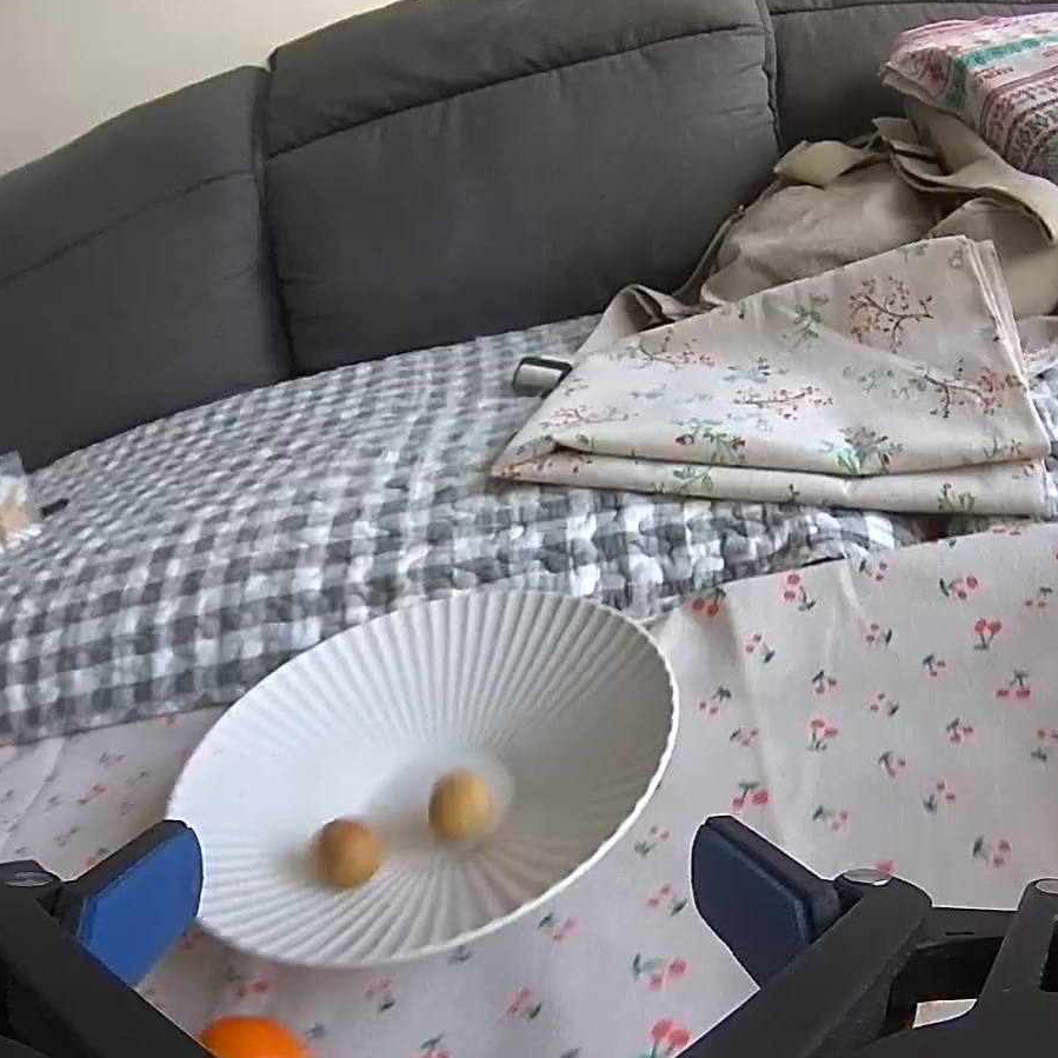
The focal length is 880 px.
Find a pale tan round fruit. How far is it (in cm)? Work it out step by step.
Location: (457, 802)
Edge pixels: (461, 770), (461, 842)
Size in the image = 842 − 770 = 72 px
True size ≈ 2.9 cm
Depth = focal length × true size ÷ size in the image = 880 × 2.9 ÷ 72 = 35.4 cm
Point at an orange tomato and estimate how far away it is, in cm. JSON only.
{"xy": [254, 1045], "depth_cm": 25.1}
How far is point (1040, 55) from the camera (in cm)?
43.8
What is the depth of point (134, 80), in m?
1.051
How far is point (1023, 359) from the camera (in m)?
0.411
